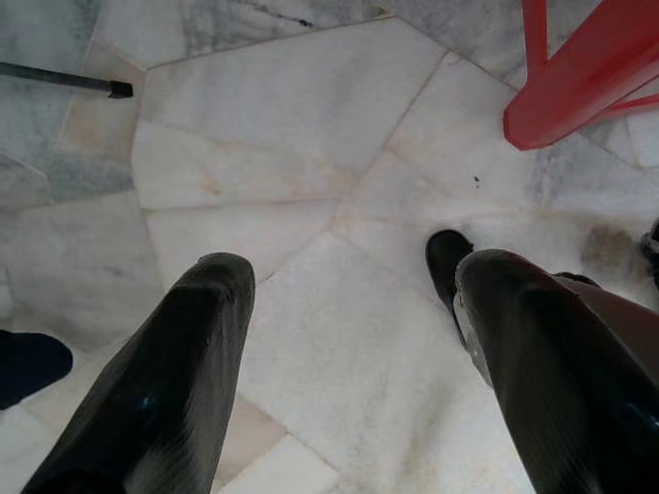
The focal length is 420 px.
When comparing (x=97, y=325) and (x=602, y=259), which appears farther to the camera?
(x=97, y=325)

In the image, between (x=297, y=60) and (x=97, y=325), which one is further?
(x=97, y=325)

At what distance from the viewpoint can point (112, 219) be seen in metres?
0.716

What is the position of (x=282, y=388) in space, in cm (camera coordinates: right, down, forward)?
(-8.1, 22.7, 67.8)

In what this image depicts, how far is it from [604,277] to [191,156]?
657 millimetres

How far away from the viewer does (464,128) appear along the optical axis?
61.2 centimetres

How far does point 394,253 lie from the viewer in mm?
639

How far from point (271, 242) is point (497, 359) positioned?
0.599 meters

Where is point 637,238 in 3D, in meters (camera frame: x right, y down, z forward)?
(0.434, -0.015, 0.592)

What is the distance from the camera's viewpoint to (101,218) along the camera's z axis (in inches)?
28.34

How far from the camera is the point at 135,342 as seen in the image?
65 mm

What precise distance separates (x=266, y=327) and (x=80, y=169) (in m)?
0.424

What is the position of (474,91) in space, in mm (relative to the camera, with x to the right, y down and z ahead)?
(206, -229, 607)

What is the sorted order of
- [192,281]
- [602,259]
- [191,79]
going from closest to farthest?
[192,281]
[602,259]
[191,79]

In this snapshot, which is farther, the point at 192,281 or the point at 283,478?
the point at 283,478

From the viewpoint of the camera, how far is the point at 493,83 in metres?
0.602

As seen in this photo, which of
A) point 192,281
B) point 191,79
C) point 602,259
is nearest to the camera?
point 192,281

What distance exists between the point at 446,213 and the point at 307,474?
0.474m

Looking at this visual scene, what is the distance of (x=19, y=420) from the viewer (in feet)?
2.599

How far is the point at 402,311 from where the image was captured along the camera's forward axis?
0.641 m

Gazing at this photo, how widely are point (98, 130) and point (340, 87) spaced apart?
1.374ft

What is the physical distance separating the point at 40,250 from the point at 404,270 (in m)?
0.645

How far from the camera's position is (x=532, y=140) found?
555 mm
